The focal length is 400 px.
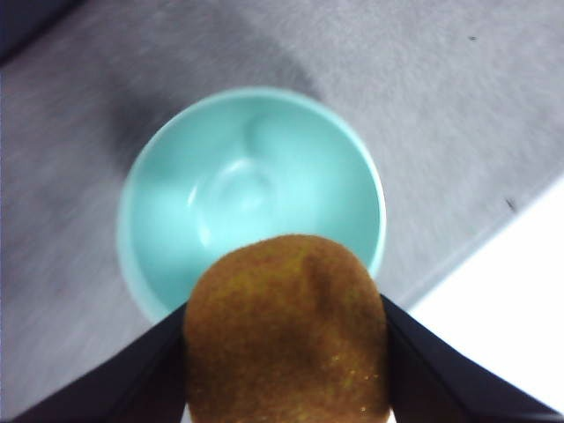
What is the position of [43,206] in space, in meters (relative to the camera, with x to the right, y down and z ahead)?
(-0.133, -0.003, 0.219)

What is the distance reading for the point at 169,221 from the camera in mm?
213

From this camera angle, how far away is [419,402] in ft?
0.284

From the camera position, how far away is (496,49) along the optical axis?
0.816ft

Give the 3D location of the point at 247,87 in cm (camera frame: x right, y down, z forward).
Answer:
(-2.4, -7.1, 22.8)

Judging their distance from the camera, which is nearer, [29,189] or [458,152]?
[29,189]

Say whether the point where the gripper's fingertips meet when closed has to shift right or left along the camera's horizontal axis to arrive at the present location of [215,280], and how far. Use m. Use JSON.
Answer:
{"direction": "left", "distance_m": 0.018}

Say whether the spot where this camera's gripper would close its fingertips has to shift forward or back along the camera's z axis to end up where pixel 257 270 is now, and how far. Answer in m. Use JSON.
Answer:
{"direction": "back", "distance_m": 0.029}

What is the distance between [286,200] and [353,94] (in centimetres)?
7.5

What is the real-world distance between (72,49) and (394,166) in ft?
0.628

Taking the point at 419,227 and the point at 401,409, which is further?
the point at 419,227

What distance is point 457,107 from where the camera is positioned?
0.250m

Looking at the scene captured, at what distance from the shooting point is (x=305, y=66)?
231 mm

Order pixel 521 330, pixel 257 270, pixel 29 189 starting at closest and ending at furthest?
pixel 257 270, pixel 29 189, pixel 521 330

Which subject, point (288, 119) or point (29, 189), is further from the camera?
point (29, 189)

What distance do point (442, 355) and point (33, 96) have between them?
22.8 centimetres

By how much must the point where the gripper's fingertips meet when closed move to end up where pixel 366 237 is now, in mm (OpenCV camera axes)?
(37, -17, 74)

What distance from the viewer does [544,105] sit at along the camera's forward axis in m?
0.259

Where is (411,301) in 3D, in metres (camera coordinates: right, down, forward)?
(0.082, 0.060, 0.265)

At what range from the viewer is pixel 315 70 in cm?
23.2

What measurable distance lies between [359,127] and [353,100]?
1.6 centimetres

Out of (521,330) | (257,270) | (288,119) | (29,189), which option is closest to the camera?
(257,270)

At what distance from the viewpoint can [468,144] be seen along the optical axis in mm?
254

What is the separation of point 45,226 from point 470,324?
271mm

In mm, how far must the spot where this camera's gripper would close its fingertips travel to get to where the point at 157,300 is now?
87

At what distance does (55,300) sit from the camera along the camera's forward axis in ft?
0.743

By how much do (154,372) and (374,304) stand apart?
5.2 centimetres
